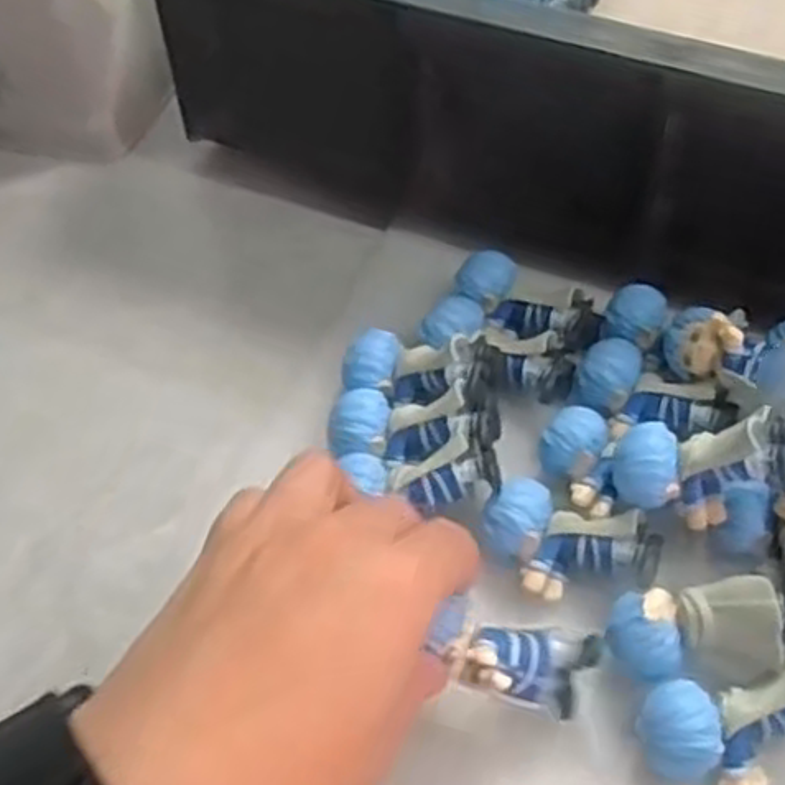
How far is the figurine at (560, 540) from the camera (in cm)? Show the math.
Edges: (480, 520), (653, 579)
Real size ≈ 6.3 cm
Apparent size = sqrt((653 - 480)^2 + (579 - 520)^2) = 183 px
Focal length ≈ 1080 px
Distance = focal length * real size / apparent size = 1080 * 6.3 / 183 = 37.2 cm
